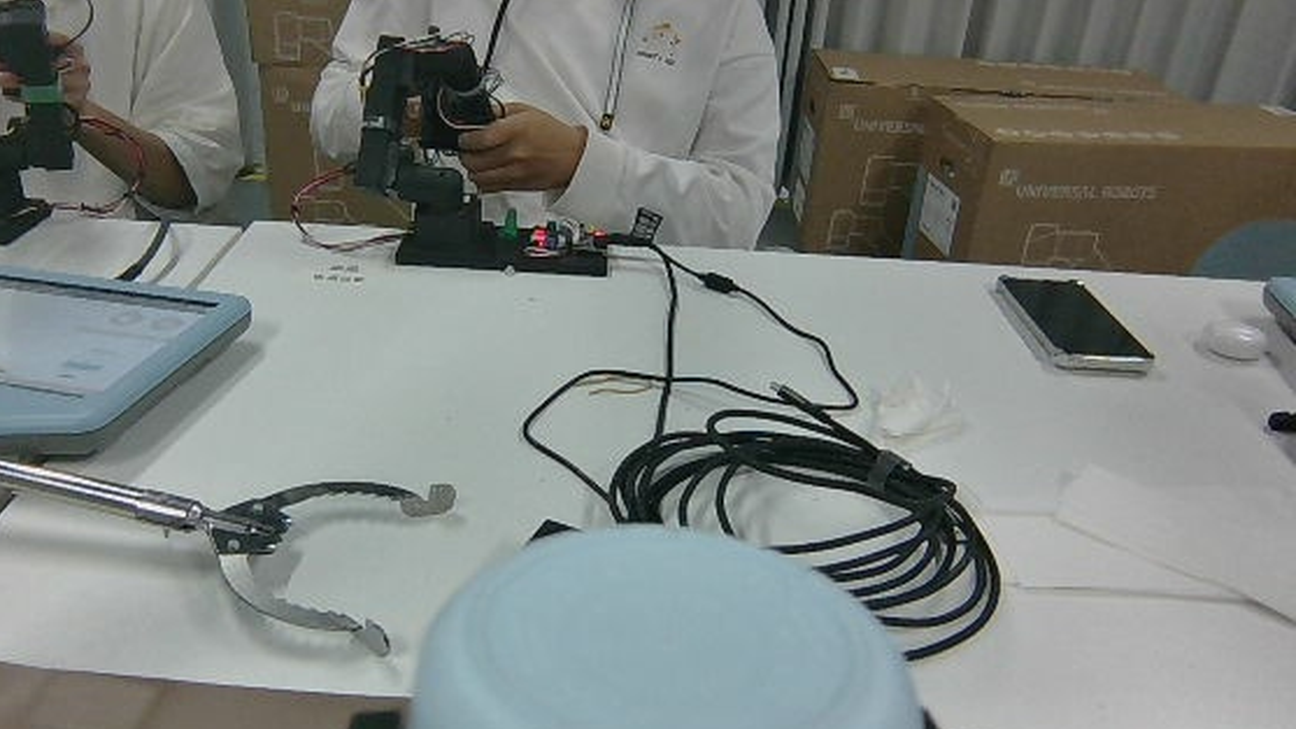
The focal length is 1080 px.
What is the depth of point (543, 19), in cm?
129.5
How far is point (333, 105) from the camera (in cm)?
137.7
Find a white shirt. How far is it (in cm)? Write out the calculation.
Pixel: (687, 150)
Endpoints: (349, 10), (779, 123)
Apparent size = √((779 − 349)² + (123 − 10)²) = 445 px
Physical size ≈ 56.7 cm
Depth = focal length × physical size / apparent size = 1080 × 56.7 / 445 = 137.6 cm
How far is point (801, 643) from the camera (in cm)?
12.8
